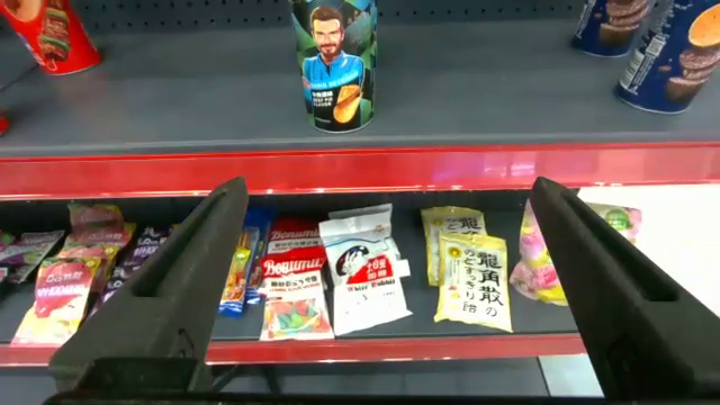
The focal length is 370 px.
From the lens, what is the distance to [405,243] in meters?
0.772

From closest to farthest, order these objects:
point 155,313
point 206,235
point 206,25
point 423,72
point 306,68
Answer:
point 155,313, point 206,235, point 306,68, point 423,72, point 206,25

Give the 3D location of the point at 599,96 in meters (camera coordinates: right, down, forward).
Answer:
(0.252, -0.114, 0.387)

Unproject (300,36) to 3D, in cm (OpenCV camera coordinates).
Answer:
(-4.6, -13.2, 28.9)

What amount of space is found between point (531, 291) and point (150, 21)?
0.772m

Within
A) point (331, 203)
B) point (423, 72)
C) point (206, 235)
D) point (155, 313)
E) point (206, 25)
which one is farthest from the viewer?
point (331, 203)

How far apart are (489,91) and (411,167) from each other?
0.465ft

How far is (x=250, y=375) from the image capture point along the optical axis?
0.970m

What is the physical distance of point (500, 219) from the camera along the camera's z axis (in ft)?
2.636

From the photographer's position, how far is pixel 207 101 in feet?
1.306

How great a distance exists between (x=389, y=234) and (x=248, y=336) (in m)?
0.316

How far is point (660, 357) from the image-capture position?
69 millimetres

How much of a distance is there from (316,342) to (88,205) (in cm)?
60.6

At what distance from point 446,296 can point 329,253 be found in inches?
8.94

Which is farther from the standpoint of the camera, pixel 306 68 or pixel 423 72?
pixel 423 72

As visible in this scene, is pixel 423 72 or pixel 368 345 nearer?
pixel 423 72

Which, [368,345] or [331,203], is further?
[331,203]

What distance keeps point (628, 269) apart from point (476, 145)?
25.7cm

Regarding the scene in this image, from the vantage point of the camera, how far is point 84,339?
6.7 centimetres

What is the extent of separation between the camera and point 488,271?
696 mm

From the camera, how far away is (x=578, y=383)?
97.1cm

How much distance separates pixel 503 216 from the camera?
81.2 cm

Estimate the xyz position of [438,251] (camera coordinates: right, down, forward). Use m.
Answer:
(0.154, 0.093, 0.724)
